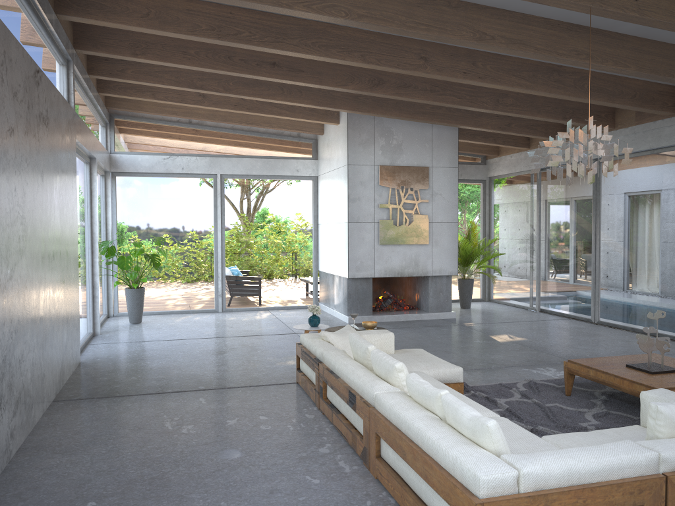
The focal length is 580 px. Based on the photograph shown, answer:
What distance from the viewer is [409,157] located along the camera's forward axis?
33.1 ft

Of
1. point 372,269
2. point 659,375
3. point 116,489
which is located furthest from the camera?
point 372,269

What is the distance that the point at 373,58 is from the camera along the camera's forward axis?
6.77m

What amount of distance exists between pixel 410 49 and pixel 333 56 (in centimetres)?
95

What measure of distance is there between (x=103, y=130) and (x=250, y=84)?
11.6 feet

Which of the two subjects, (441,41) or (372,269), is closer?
(441,41)

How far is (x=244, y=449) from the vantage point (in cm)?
420

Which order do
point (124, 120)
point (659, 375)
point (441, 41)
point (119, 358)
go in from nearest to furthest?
point (659, 375), point (441, 41), point (119, 358), point (124, 120)

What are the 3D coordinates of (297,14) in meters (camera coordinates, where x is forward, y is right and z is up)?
(5.43, -0.37, 2.21)

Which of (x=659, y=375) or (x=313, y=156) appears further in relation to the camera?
(x=313, y=156)

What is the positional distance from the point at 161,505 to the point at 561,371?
4.67 m

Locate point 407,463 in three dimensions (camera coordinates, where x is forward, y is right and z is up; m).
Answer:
(3.23, 0.38, -1.17)

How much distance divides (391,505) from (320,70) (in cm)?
593

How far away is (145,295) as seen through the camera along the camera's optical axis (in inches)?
435

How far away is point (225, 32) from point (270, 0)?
1217 mm

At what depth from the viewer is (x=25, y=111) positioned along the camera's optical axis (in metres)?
4.57

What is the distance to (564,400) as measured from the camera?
17.5 feet

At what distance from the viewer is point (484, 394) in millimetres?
5539

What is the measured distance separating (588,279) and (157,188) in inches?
313

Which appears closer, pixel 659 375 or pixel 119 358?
pixel 659 375

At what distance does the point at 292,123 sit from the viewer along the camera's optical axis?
11.1 metres

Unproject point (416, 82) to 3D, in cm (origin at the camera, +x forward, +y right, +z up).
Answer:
(817, 110, 238)

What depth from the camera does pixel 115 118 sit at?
10785 mm
